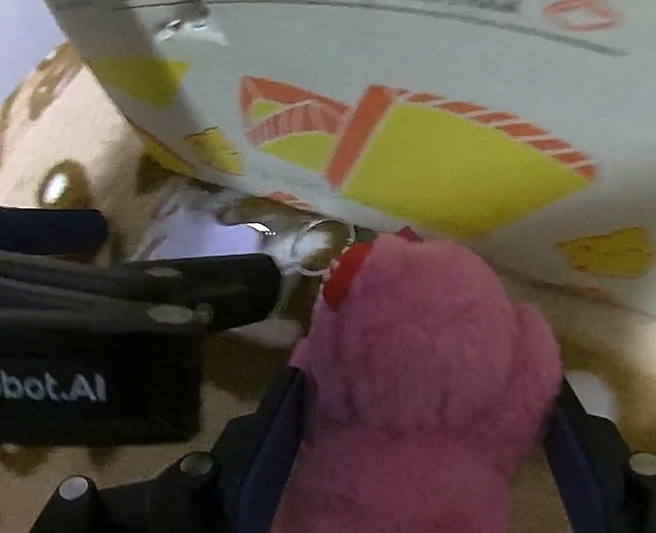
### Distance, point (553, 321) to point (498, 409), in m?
It comes to 0.053 m.

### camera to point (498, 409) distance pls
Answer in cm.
Roughly 8.6 cm.

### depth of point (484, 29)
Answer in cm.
Estimated at 6.0 cm.

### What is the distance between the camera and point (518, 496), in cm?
10.7 cm or so.

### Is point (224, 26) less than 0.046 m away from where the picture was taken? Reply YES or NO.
NO

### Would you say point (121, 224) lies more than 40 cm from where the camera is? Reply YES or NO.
NO

